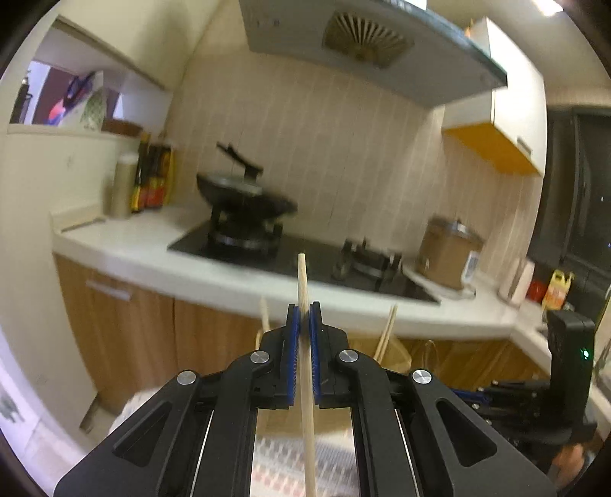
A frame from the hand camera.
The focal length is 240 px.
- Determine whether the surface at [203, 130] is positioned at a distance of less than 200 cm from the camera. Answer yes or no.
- Yes.
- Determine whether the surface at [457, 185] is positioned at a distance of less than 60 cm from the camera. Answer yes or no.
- No.
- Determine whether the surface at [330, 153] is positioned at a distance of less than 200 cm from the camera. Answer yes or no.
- Yes.
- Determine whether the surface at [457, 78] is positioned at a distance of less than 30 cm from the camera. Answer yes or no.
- No.
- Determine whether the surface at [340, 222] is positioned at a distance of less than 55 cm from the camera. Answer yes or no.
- No.
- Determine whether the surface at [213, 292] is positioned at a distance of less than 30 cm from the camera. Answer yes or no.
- No.
